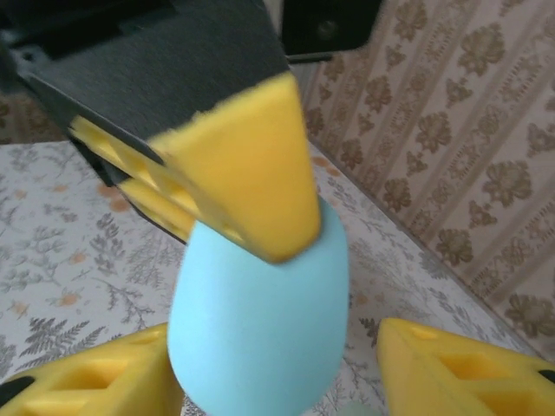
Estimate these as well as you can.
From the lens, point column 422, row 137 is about 59 cm away.
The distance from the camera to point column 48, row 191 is 48 cm.
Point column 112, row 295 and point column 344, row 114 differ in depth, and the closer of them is point column 112, row 295.
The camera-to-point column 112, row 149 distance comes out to 9 cm.
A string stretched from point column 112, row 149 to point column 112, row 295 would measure 35 cm.
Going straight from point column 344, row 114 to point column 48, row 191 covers 56 cm.
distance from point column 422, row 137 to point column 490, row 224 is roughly 18 cm
